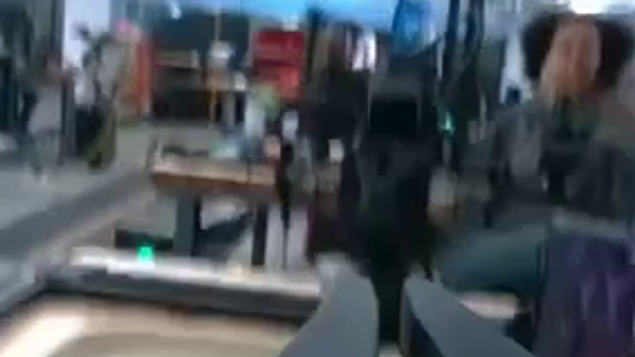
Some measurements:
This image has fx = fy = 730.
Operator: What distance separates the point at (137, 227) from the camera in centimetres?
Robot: I'd say 242 centimetres.
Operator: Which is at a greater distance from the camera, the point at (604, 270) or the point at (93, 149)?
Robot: The more distant is the point at (93, 149).
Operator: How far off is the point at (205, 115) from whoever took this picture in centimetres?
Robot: Estimated at 548 centimetres.
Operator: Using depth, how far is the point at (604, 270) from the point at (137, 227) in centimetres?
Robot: It comes to 205 centimetres.
